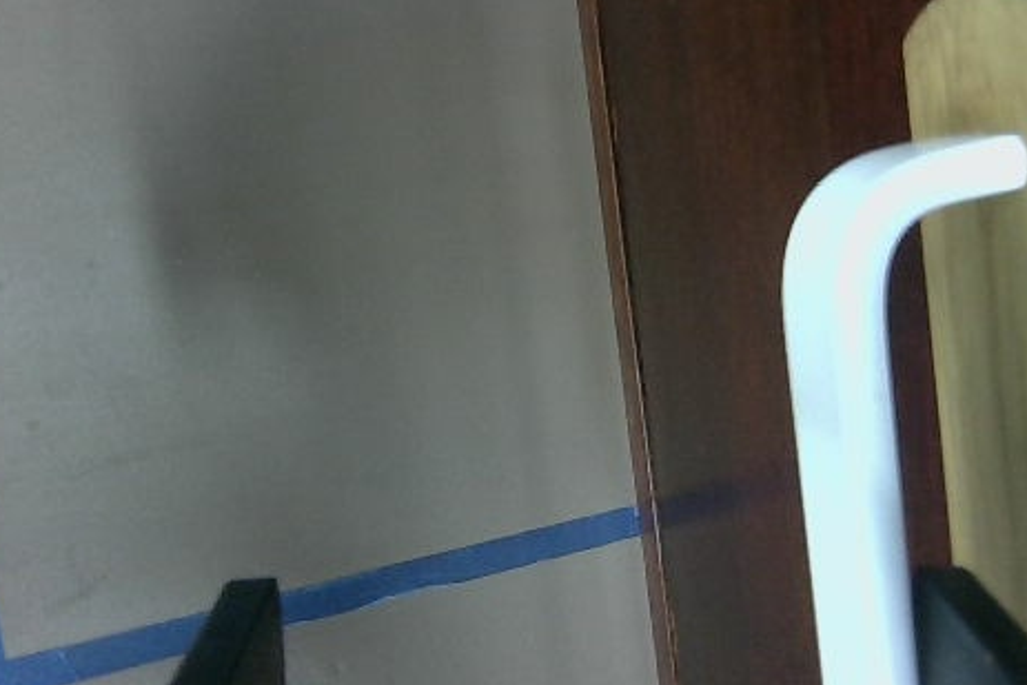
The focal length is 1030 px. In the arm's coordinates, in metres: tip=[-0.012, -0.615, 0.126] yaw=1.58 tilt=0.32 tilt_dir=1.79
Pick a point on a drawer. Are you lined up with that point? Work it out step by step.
Drawer: pixel (746, 25)
Where the gripper would land: (413, 419)
Gap right in the image ≈ 0.050 m
Gap up in the image ≈ 0.096 m
Image right, in the arm's axes = (cos(yaw), sin(yaw)) = (cos(1.58), sin(1.58)) = (-0.009, 1.000)
Image up, in the arm's axes = (-sin(yaw), cos(yaw)) = (-1.000, -0.009)
Move = gap right * image right + gap up * image up = 0.050 * (-0.009, 1.000) + 0.096 * (-1.000, -0.009) = (-0.096, 0.049) m
Target = tip + move = (-0.012, -0.615) + (-0.096, 0.049) = (-0.108, -0.566) m
Distance to move = sqrt((-0.096)^2 + 0.049^2) = 0.108 m
Lined up (within 0.02 m)? 0.108 >= 0.02, so no
